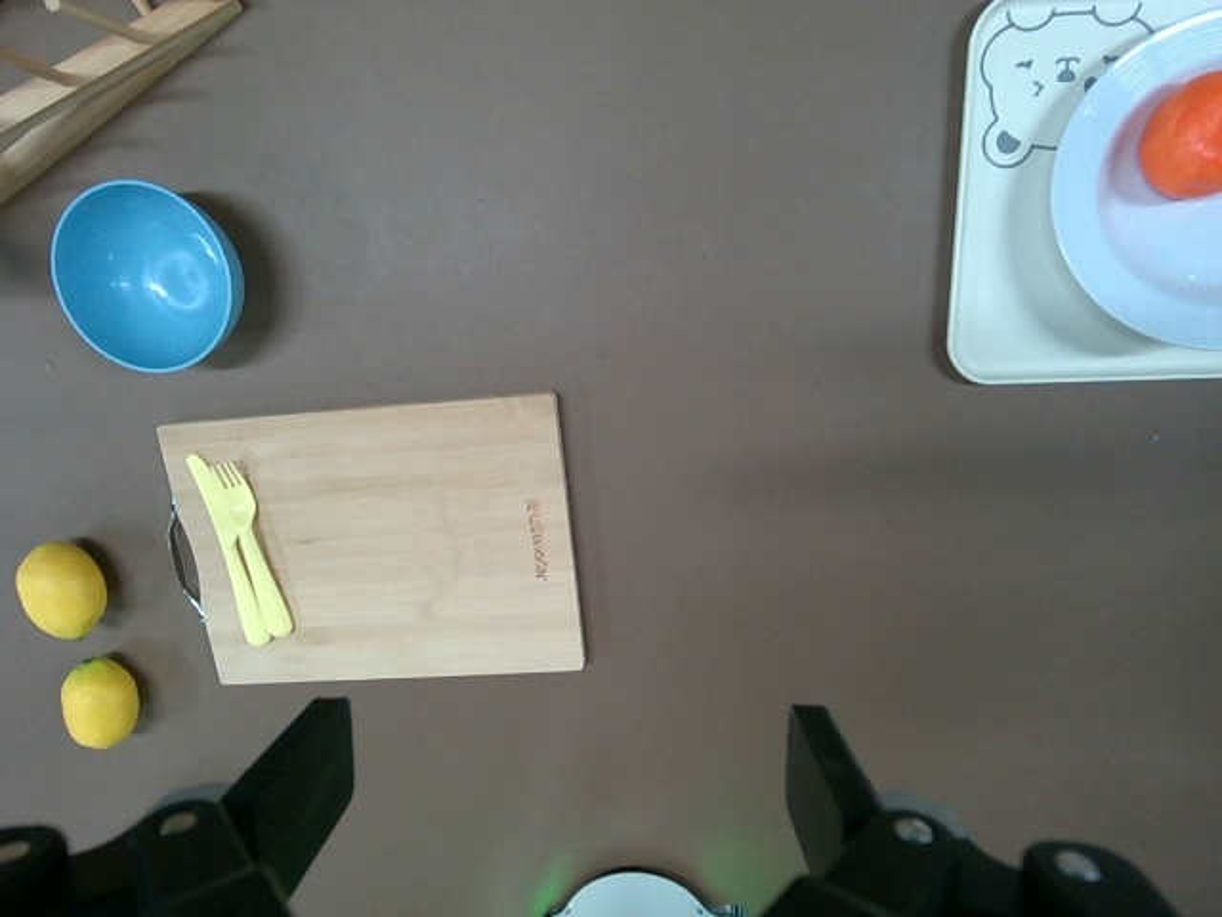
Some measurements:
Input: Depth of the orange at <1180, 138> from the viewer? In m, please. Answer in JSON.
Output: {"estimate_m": 0.484}
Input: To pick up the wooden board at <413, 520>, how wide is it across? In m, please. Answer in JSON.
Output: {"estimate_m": 0.323}
